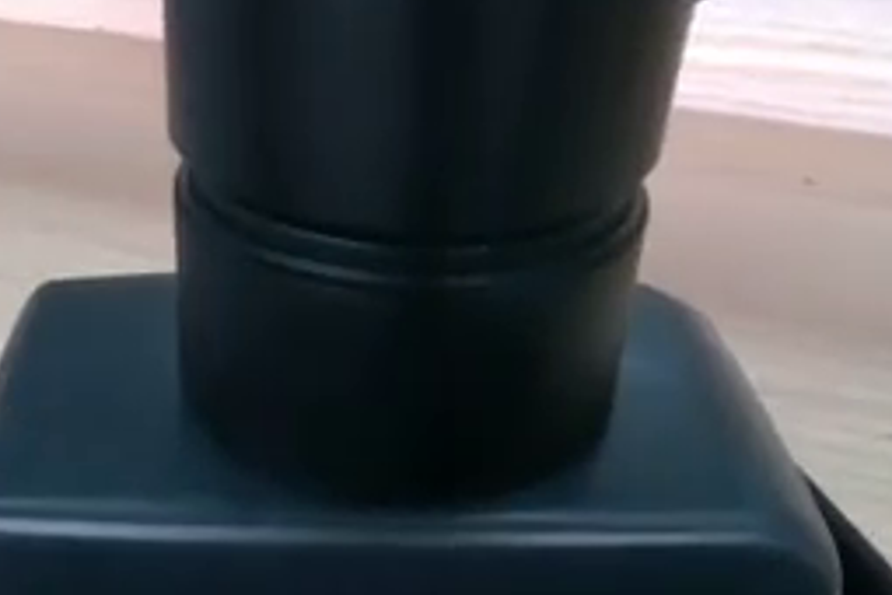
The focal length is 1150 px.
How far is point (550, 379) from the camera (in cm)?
8.0
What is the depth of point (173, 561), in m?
0.081
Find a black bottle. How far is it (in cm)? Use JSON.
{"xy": [400, 565], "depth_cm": 8.0}
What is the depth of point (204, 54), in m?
0.073
